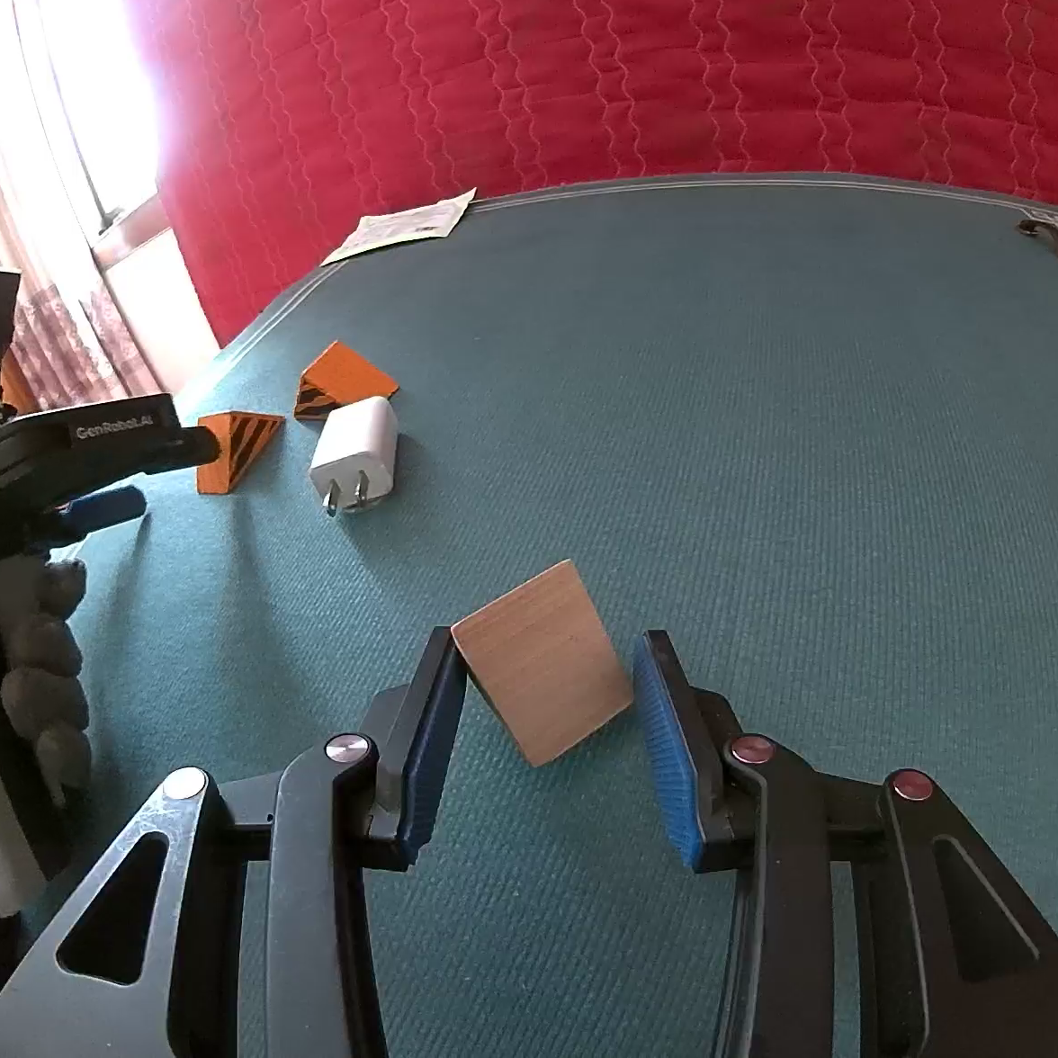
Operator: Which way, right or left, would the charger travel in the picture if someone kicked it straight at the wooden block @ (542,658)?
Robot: right
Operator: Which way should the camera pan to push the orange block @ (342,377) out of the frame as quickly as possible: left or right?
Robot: right
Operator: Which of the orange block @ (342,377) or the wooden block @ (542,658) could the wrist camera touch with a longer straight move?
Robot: the orange block
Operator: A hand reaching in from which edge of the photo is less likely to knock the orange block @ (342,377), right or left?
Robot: right
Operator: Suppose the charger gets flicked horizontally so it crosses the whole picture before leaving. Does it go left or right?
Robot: right
